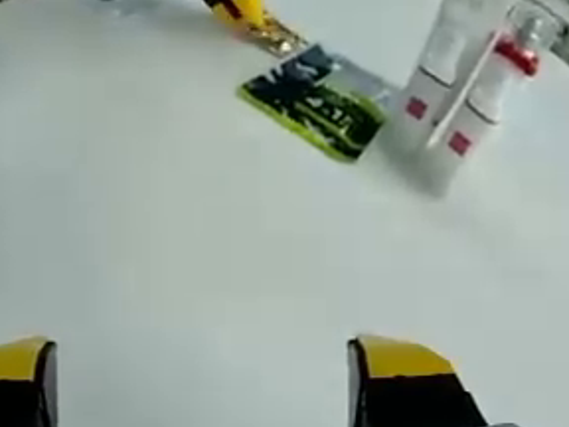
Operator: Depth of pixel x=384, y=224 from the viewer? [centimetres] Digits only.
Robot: 30.6
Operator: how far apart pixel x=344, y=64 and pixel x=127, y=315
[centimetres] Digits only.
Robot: 35.7
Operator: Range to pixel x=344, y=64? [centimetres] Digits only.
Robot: 44.2
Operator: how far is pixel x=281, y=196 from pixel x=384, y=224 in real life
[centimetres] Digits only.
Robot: 8.1
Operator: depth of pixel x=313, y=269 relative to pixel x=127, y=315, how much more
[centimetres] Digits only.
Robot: 5.8
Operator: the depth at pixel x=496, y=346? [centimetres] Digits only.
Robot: 26.7
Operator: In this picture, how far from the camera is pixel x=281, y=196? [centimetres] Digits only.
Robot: 29.1
